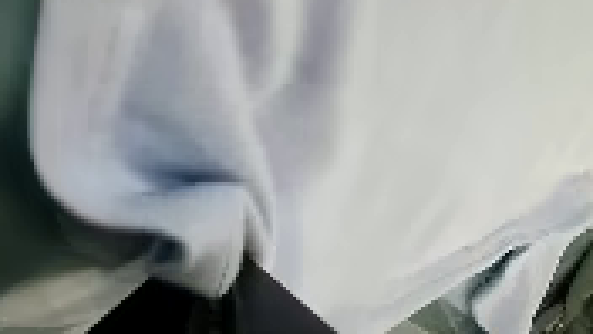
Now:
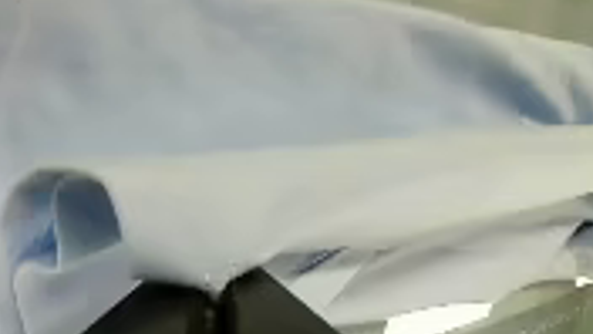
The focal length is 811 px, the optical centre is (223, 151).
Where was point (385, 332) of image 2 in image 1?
out of view
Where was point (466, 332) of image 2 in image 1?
out of view
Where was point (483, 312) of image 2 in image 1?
out of view
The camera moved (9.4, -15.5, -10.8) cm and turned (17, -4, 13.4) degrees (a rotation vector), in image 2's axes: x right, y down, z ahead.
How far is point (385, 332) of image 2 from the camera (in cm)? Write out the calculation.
In image 1: out of view, so can't triangulate
Depth by eye ≈ 39.6 cm
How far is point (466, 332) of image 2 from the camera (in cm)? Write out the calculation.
In image 1: out of view, so can't triangulate
Depth by eye ≈ 46.1 cm
